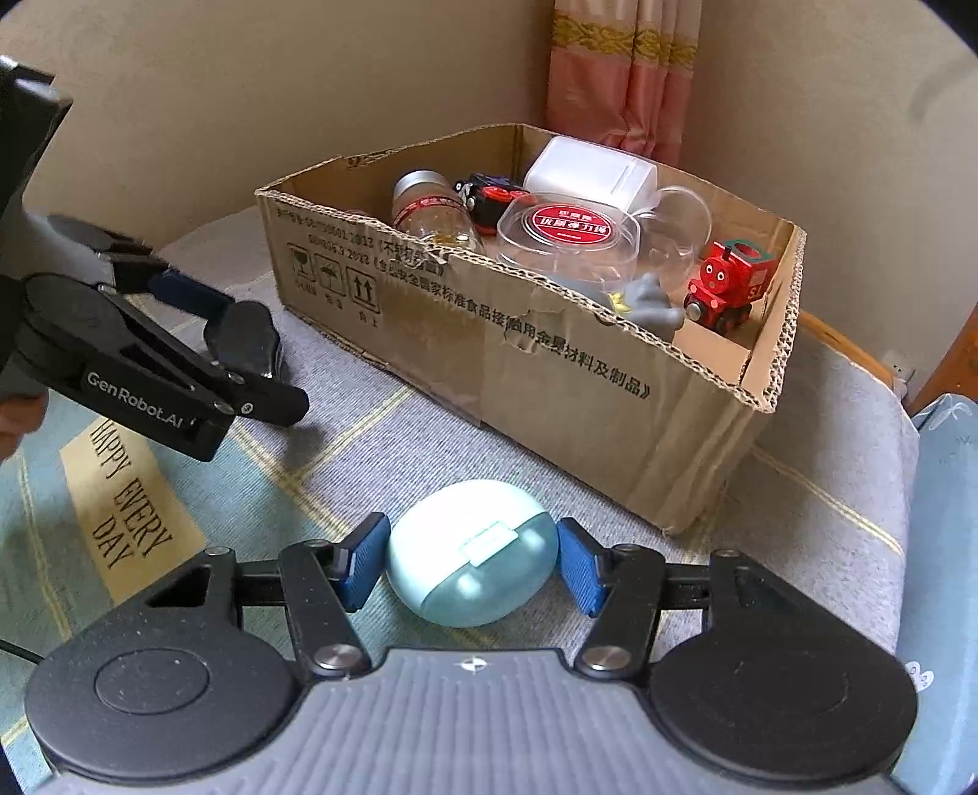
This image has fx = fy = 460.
The width of the pale mint oval case at (474, 550) is 0.05 metres.
The box at (650, 421) lies at roughly 0.14 metres from the camera.
The distance between the lens and the red label at (558, 222) is 0.22 metres.
